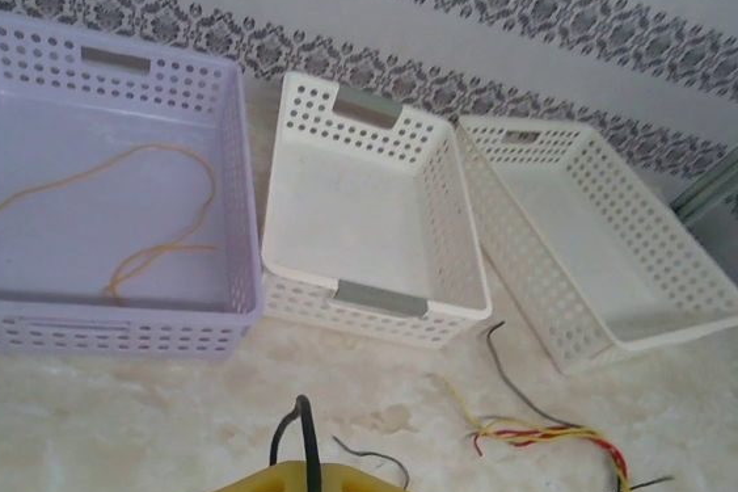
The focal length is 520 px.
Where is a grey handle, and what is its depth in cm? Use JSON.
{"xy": [389, 303], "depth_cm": 42.7}
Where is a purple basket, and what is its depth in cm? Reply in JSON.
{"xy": [37, 100], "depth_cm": 54.2}
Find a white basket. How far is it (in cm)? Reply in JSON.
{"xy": [608, 277], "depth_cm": 67.1}
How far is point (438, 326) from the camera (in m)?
0.469
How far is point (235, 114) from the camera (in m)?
0.527
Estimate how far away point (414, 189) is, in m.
0.645
